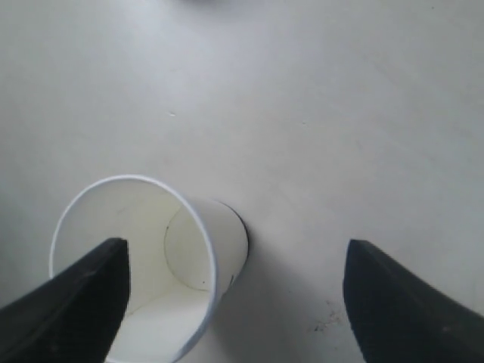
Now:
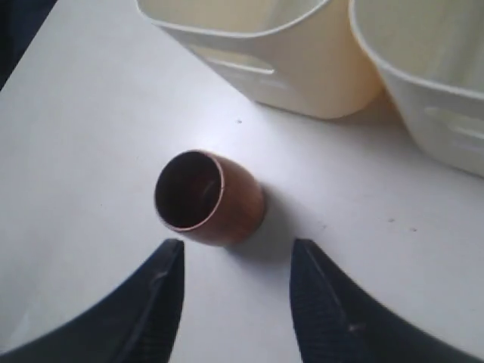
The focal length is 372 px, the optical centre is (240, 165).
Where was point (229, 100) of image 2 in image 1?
out of view
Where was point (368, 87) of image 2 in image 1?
out of view
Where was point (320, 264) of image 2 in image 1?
on the gripper
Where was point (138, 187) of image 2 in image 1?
out of view
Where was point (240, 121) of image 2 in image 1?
out of view
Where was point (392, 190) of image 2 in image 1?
out of view
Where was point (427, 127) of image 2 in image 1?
out of view
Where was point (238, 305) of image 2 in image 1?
[155, 24]
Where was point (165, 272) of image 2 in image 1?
on the gripper
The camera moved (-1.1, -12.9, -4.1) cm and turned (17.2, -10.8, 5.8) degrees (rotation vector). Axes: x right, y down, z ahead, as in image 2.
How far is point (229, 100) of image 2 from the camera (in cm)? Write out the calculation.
Same point in image 1: out of view, so can't triangulate
Estimated depth: about 39.8 cm
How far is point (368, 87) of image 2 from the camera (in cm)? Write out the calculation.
Same point in image 1: out of view, so can't triangulate
Estimated depth: about 29.1 cm
